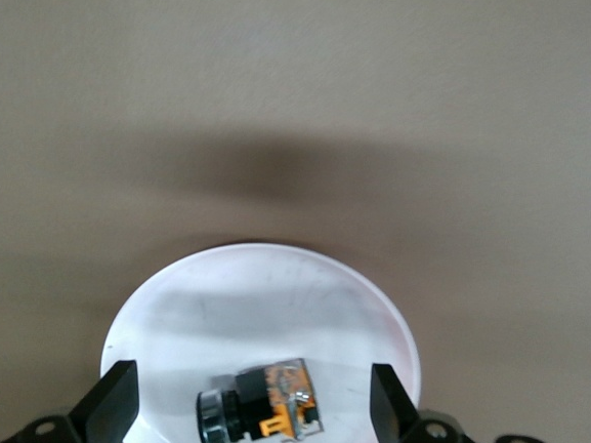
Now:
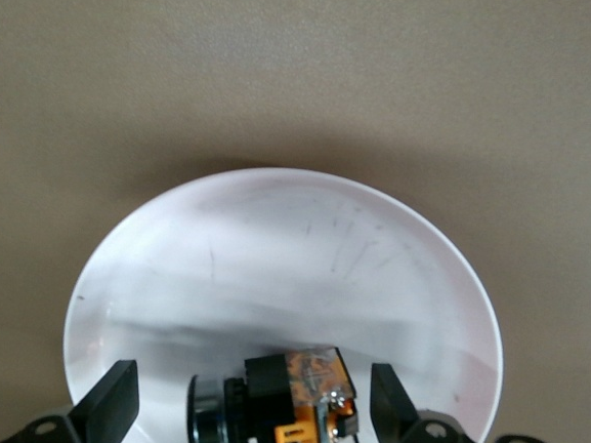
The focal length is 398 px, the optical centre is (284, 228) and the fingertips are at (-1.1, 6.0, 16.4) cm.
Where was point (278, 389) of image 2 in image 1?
[259, 395]
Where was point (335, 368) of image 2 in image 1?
[300, 374]
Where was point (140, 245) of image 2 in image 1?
[149, 303]
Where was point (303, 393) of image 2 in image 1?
[278, 395]
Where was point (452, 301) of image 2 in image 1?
[377, 317]
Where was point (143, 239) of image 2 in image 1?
[151, 299]
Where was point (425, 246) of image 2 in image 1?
[353, 281]
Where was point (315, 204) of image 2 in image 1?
[272, 260]
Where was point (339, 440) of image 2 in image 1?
[308, 425]
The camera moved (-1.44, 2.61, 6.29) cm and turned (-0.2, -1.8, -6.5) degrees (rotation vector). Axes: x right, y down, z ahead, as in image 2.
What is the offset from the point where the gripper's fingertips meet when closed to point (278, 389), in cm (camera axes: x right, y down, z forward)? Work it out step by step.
Same point in image 1: (259, 395)
Lens distortion: small
With the camera's turn undone = (259, 395) rotated by (0.2, 1.8, 6.5) degrees = (253, 390)
Disparity in x = 253 - 278 = -25 px
Pixels from centre = 253 - 284 = -31 px
Depth = (focal length × move right - pixels from centre × move ahead) / disparity = (398 × (-1.44) - (-31) × 6.29) / (-25) = (-573.12 - (-194.99)) / (-25) = -378.13 / (-25) = 15.1 cm
Right of the camera = (x - centre x) × depth / focal length = (278 - 284) × 15.1 / 398 = -0.2 cm
Down from the camera = (y - centre y) × depth / focal length = (389 - 228) × 15.1 / 398 = 6.1 cm
Offset = (right, down, depth) - fingertips = (-0.2, 6.1, 15.1) - (-1.1, 6.0, 16.4) = (0.9, 0.1, -1.3) cm
Is that point where the fingertips would close? yes
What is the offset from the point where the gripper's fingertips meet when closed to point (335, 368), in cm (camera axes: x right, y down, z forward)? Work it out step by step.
Same point in image 1: (300, 374)
Lens distortion: small
With the camera's turn undone = (300, 374) rotated by (0.2, 1.8, 6.5) degrees = (296, 374)
Disparity in x = 296 - 335 = -39 px
Pixels from centre = 296 - 284 = 12 px
Depth = (focal length × move right - pixels from centre × move ahead) / disparity = (398 × (-1.44) - 12 × 6.29) / (-39) = (-573.12 - 75.48) / (-39) = -648.6 / (-39) = 16.6 cm
Right of the camera = (x - centre x) × depth / focal length = (335 - 284) × 16.6 / 398 = 2.1 cm
Down from the camera = (y - centre y) × depth / focal length = (368 - 228) × 16.6 / 398 = 5.8 cm
Offset = (right, down, depth) - fingertips = (2.1, 5.8, 16.6) - (-1.1, 6.0, 16.4) = (3.2, -0.2, 0.2) cm
Is that point where the fingertips would close? maybe
